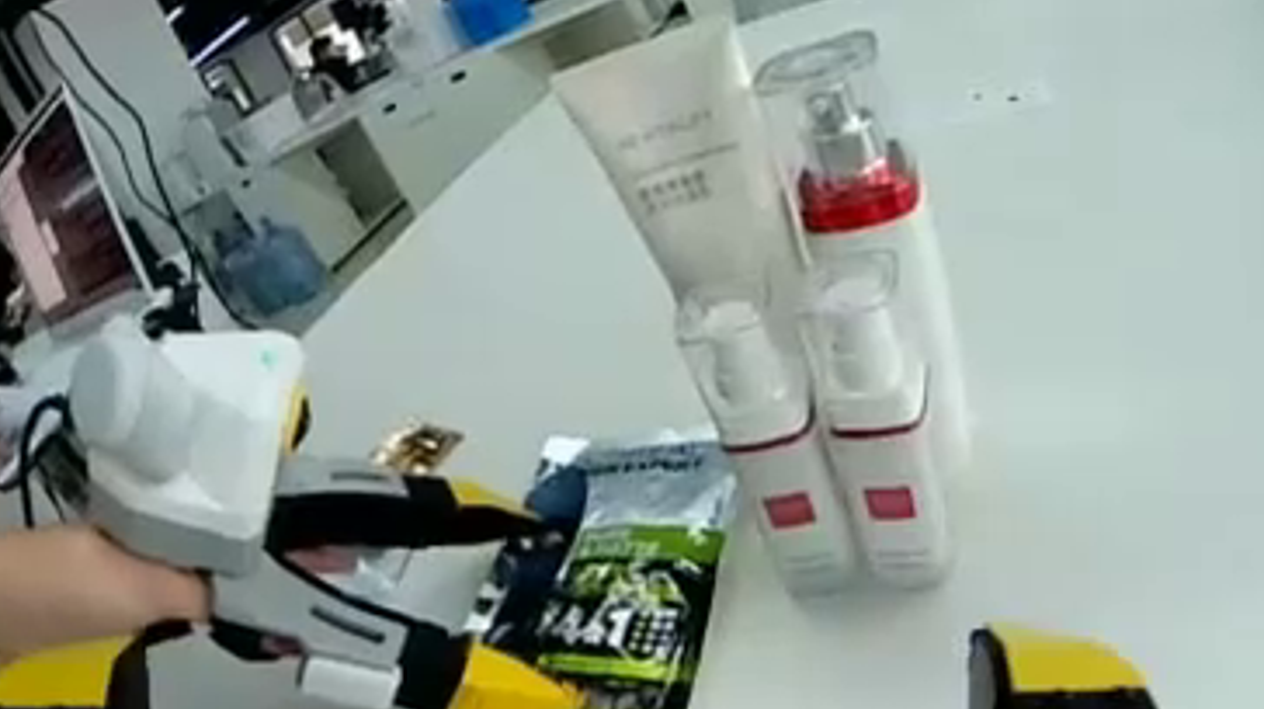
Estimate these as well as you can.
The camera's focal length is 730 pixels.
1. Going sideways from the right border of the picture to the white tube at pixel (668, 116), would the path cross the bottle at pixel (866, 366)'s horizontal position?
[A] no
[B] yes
[B]
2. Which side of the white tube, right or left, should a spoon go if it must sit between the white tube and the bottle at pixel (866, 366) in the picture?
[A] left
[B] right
[B]
